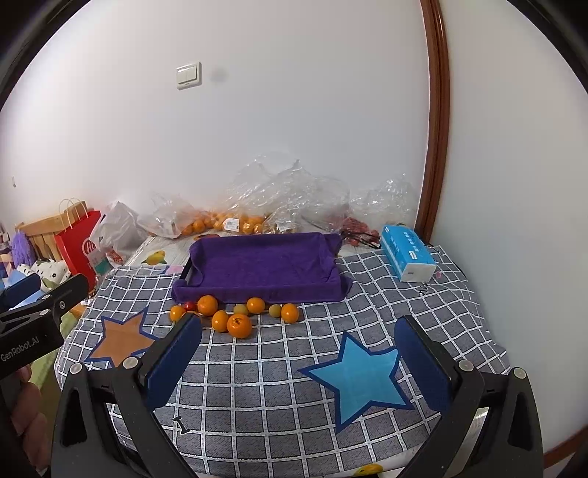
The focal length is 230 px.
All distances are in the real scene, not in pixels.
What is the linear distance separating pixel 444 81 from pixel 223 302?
35.14 inches

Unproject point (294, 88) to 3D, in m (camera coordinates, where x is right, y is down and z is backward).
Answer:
(-0.012, -0.483, -0.553)

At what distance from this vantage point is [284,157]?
667mm

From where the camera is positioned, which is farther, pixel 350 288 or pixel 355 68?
pixel 355 68

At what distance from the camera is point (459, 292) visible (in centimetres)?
42.8

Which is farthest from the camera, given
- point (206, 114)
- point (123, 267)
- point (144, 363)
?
point (206, 114)

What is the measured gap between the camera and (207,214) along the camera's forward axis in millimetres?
712

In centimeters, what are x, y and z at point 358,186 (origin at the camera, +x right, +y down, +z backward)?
(19.8, -21.2, -71.2)

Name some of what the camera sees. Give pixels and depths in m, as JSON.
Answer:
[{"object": "blue tissue box", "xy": [408, 253], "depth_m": 0.462}]

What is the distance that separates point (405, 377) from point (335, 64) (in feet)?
2.595

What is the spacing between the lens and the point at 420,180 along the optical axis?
694mm

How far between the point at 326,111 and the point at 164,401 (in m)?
0.727

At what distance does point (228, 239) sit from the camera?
581 mm

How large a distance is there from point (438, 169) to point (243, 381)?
78.8cm

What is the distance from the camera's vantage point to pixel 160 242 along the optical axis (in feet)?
2.071

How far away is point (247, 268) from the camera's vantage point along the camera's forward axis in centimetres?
52.3

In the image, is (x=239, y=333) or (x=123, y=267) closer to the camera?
(x=239, y=333)

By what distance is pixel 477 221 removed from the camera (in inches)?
18.87
